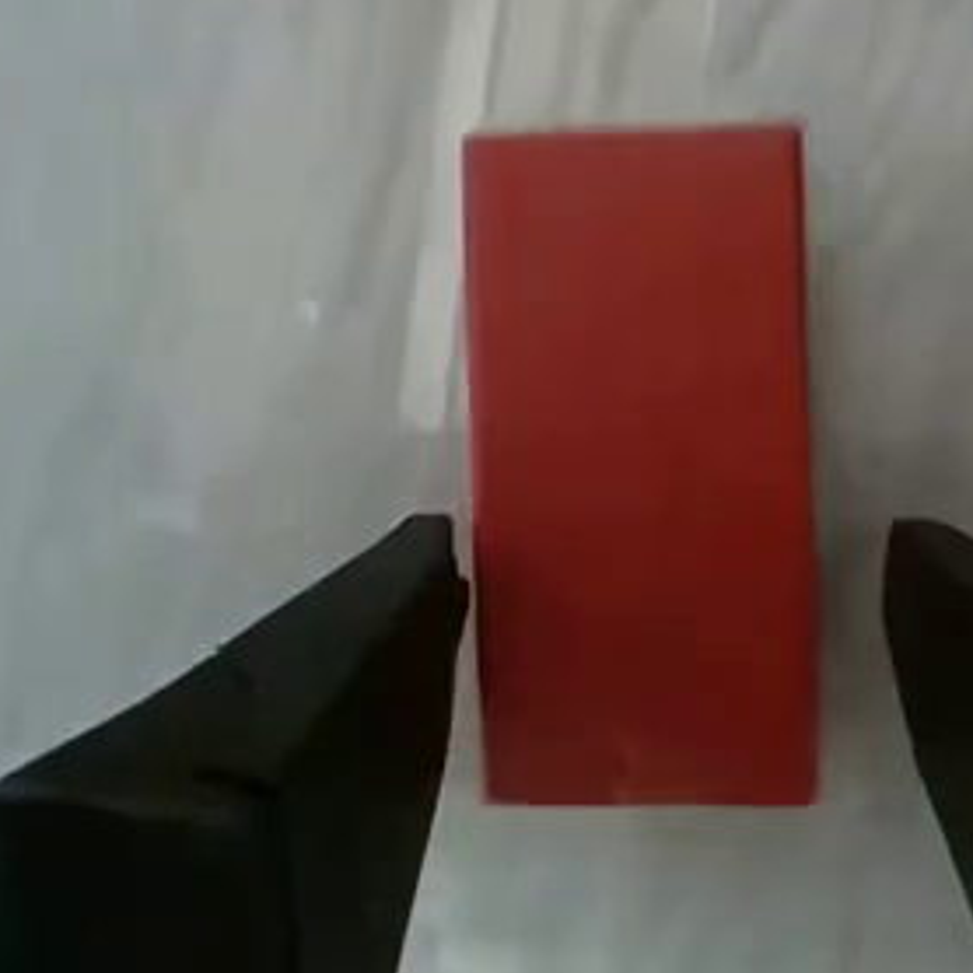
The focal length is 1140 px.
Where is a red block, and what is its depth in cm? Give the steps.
Position in the image: (638, 453)
Opposite edges: (632, 130), (653, 802)
Size in the image = sqrt((653 - 632)**2 + (802 - 130)**2) = 672 px
Actual size ~ 5.8 cm
Depth = focal length * actual size / size in the image = 1140 * 5.8 / 672 = 9.8 cm
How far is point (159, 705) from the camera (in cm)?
7.0
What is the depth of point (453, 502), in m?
0.116
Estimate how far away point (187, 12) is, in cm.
11.8
